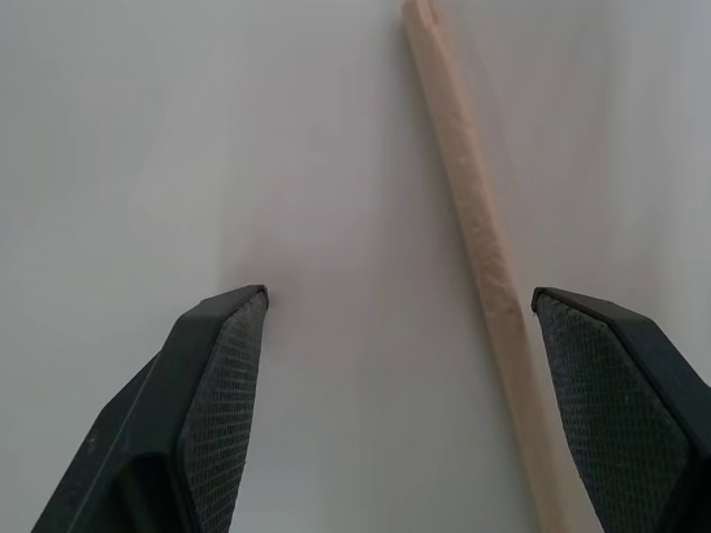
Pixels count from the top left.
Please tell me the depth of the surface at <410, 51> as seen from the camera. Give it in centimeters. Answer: About 10.7cm
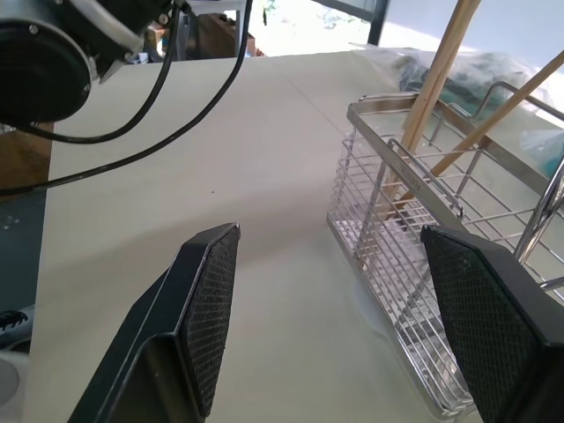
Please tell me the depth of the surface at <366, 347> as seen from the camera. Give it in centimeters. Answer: About 27.3cm
